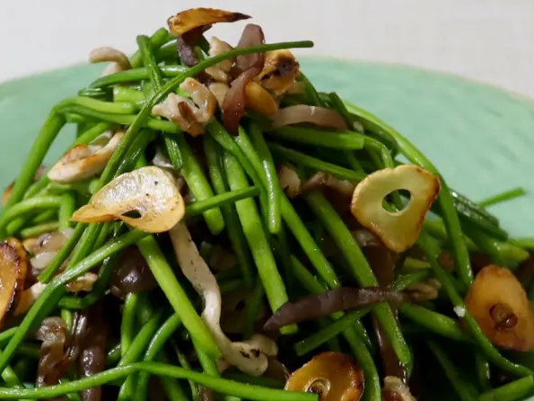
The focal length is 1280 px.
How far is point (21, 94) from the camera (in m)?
0.395
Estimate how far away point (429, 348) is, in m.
0.319
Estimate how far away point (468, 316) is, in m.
0.307
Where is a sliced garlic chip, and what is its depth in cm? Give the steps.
Location: (136, 201)
Edges: (74, 212), (181, 197)
Span in pixels = sqrt((181 - 74)**2 + (212 - 197)**2) = 108 px
Physical span ~ 2.4 cm
Depth = focal length * physical span / span in pixels = 1280 * 2.4 / 108 = 28.4 cm
